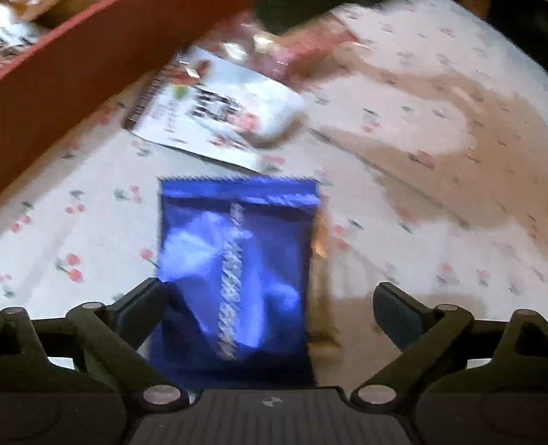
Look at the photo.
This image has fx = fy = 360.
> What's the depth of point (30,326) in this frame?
7.5 centimeters
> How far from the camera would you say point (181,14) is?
18.4 centimeters
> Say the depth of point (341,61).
22.6 centimeters
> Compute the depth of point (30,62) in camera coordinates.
12.7 centimeters
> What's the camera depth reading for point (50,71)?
14.2 centimeters
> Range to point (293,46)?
19.6 centimeters
